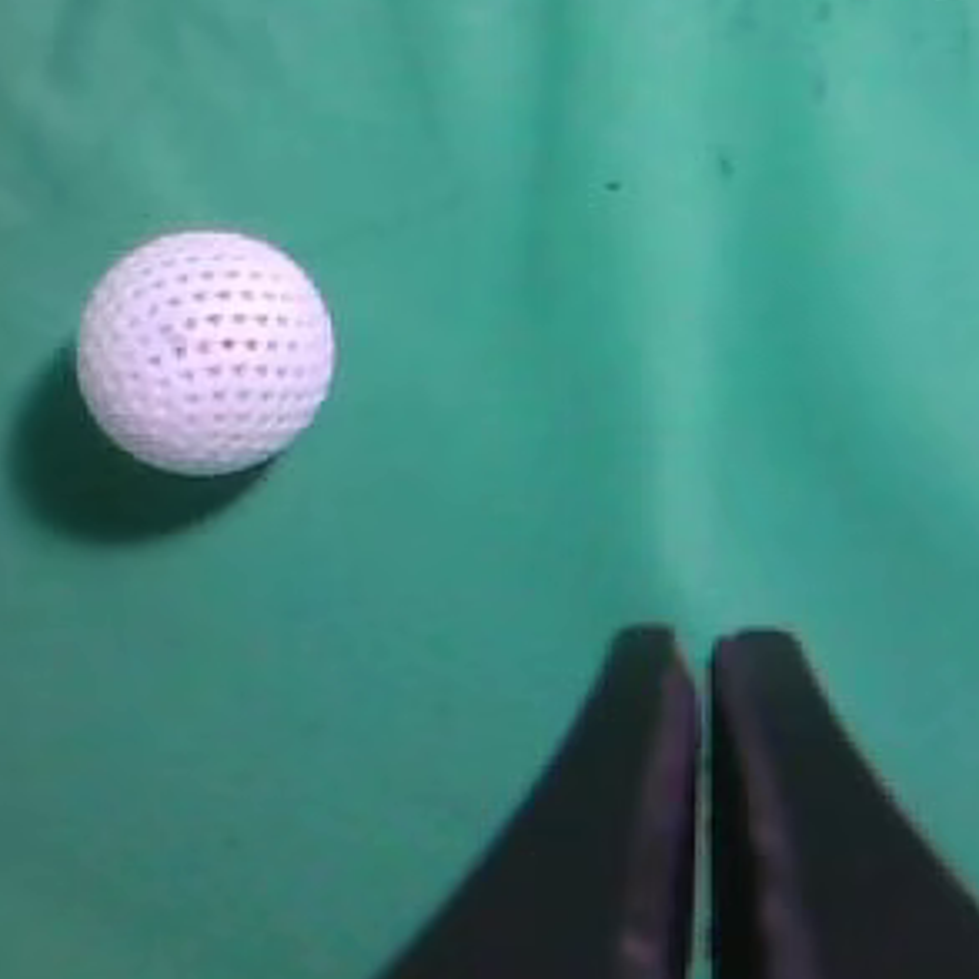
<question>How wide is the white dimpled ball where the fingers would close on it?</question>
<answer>Around 39 mm.</answer>
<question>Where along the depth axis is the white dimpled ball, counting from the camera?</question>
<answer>Around 258 mm.</answer>
